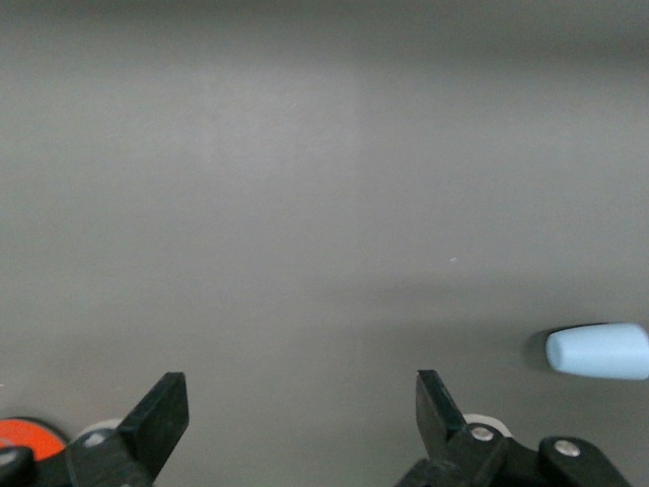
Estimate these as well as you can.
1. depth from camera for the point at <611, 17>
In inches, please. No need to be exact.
21 inches
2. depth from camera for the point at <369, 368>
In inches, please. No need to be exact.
24 inches
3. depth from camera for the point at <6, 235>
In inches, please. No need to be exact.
23 inches
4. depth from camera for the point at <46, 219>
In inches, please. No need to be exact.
23 inches
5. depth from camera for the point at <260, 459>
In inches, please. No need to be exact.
25 inches
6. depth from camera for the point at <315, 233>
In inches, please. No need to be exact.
22 inches
